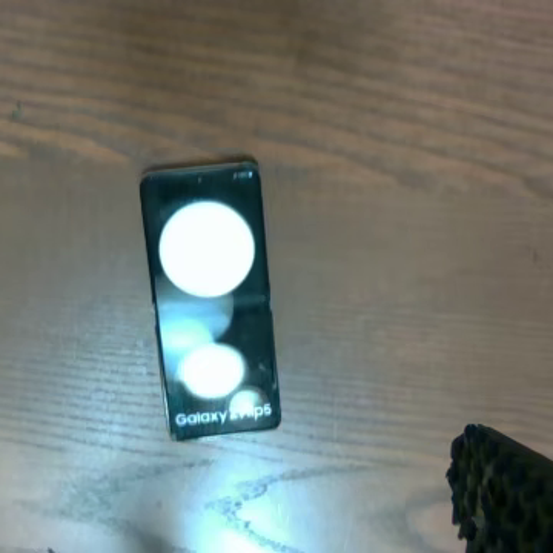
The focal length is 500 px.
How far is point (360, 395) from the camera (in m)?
0.316
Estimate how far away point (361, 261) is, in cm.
30.6
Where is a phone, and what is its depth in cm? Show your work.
Location: (200, 200)
Opposite edges: (197, 167), (227, 432)
Span in the image = sqrt((227 - 197)^2 + (432 - 167)^2) = 267 px
Actual span: about 16.1 cm
Depth = focal length * actual span / span in the image = 500 * 16.1 / 267 = 30.1 cm
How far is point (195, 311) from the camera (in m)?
0.297
